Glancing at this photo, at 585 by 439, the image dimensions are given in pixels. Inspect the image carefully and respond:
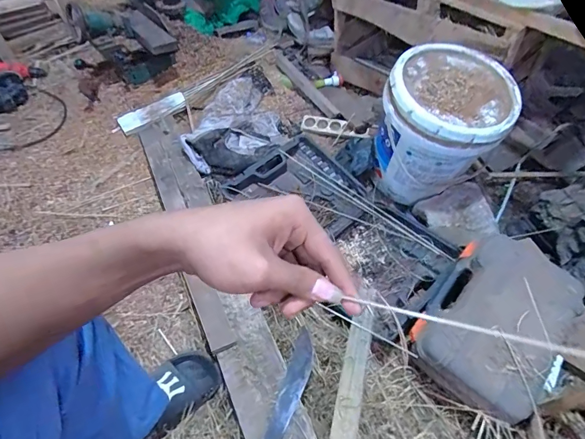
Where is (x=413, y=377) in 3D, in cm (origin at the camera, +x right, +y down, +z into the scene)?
(25.3, 33.2, 80.0)

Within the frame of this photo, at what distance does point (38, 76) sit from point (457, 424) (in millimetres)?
1720

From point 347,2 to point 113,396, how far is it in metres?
1.289

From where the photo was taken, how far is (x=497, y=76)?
3.064ft

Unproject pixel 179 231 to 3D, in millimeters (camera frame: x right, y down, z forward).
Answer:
(-76, 8, 258)

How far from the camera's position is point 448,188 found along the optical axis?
3.433 feet

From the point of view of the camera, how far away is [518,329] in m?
0.721

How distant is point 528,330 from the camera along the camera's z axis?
71.7 centimetres

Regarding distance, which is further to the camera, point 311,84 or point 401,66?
point 311,84

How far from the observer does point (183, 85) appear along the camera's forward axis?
1354 millimetres

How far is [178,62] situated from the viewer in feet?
4.358

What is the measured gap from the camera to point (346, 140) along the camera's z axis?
1.274 m

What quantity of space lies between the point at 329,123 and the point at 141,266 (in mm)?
1128

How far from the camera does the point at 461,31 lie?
1.000m

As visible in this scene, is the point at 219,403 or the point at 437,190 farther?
the point at 437,190

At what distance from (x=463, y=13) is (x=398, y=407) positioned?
3.156ft

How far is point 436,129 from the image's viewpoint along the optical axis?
0.840m

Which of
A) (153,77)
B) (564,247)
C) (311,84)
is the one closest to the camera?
(564,247)

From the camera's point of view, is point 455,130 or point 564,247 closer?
point 455,130

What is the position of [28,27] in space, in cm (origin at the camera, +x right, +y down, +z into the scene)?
(-114.4, -83.2, 165.3)

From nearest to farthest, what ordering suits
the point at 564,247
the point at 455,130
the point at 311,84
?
the point at 455,130, the point at 564,247, the point at 311,84

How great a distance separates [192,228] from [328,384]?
0.649 metres

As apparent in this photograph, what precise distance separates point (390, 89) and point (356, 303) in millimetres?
755
